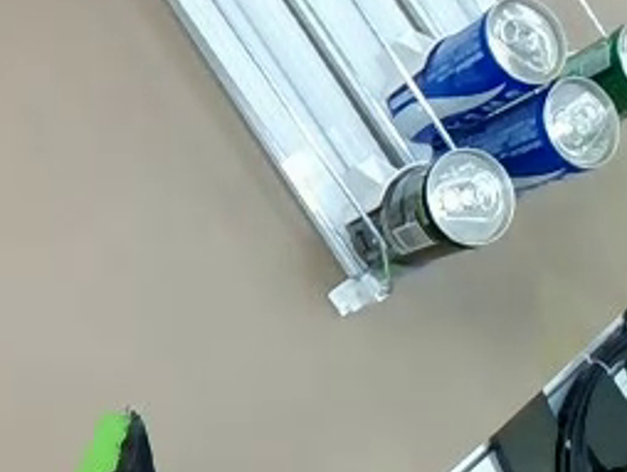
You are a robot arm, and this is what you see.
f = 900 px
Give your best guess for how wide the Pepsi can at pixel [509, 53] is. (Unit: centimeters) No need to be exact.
5 centimeters.

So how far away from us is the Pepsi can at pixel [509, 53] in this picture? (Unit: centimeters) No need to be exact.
47 centimeters.

